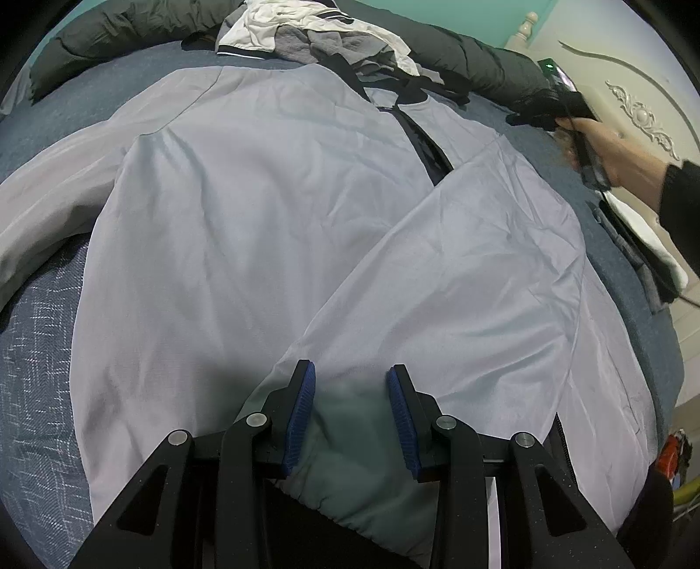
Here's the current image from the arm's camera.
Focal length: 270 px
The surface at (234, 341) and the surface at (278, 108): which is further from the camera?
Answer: The surface at (278, 108) is deeper.
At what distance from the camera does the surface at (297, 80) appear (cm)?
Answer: Roughly 20.3 cm from the viewpoint.
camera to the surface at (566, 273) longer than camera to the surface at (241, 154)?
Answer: yep
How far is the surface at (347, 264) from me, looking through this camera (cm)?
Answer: The depth is 12.8 cm.
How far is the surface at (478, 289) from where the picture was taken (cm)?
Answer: Estimated at 14.7 cm.
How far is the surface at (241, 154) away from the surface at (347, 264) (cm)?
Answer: About 9.2 cm apart.
